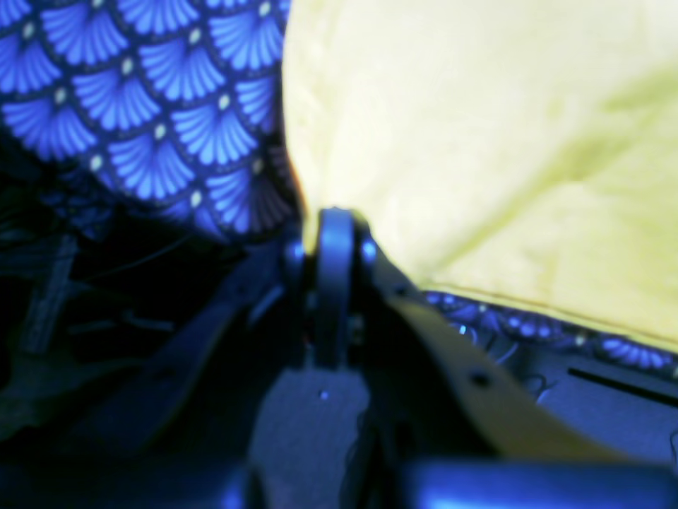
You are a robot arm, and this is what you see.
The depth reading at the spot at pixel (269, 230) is 14.6 cm.
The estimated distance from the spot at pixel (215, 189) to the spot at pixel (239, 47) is 5.7 cm.
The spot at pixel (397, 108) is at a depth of 14.4 cm.
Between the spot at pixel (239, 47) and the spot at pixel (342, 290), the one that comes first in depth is the spot at pixel (342, 290).
